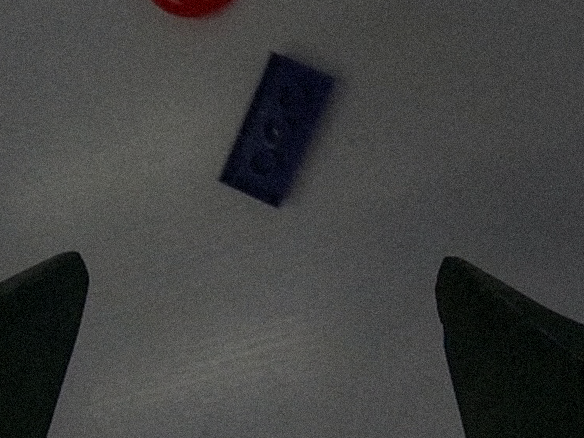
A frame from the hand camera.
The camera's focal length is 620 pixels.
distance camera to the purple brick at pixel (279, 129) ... 28 centimetres
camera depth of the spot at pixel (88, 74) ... 30 centimetres
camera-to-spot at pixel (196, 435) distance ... 32 centimetres
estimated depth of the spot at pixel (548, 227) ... 27 centimetres
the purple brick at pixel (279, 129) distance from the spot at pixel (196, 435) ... 16 centimetres
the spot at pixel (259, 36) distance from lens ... 28 centimetres
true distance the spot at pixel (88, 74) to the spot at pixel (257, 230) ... 11 centimetres
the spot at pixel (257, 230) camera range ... 30 centimetres
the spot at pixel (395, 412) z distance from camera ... 30 centimetres
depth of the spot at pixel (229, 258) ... 30 centimetres
